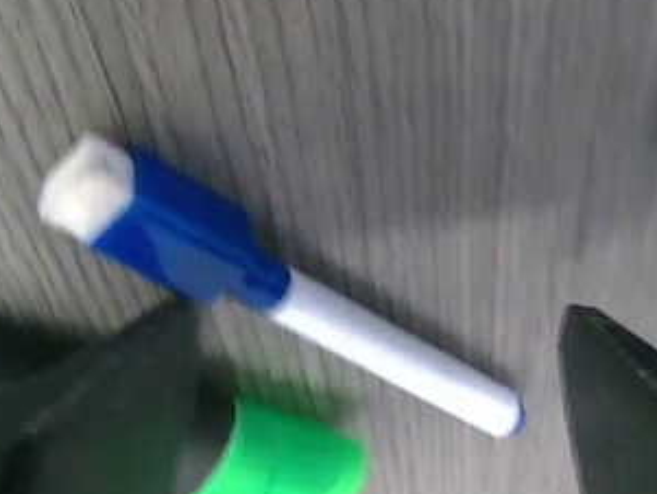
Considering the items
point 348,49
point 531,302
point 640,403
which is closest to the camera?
point 640,403

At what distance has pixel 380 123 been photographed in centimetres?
13.0

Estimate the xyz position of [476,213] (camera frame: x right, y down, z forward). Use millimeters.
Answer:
(26, -6, 147)

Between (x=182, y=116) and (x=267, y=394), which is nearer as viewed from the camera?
(x=182, y=116)

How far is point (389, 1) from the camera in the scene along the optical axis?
116 mm

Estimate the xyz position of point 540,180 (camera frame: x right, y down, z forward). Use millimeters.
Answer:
(36, -11, 144)

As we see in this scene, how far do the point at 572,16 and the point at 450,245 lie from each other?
0.047 metres

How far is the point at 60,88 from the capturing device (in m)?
0.118

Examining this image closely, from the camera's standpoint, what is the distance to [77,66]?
11.6 cm

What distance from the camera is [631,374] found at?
103mm

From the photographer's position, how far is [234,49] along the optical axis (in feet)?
0.386

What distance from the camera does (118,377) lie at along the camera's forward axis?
0.357 ft

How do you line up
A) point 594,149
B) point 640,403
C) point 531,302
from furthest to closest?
point 531,302 → point 594,149 → point 640,403

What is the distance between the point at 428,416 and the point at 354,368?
0.027m

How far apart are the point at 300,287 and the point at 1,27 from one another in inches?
2.37

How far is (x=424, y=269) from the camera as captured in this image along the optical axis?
0.510 ft

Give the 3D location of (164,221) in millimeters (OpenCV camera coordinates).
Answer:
(-23, -4, 124)

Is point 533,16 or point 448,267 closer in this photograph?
point 533,16

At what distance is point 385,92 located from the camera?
126 mm

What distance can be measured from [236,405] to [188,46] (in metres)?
0.072

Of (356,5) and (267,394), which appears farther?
(267,394)

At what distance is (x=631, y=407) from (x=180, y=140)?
0.239ft
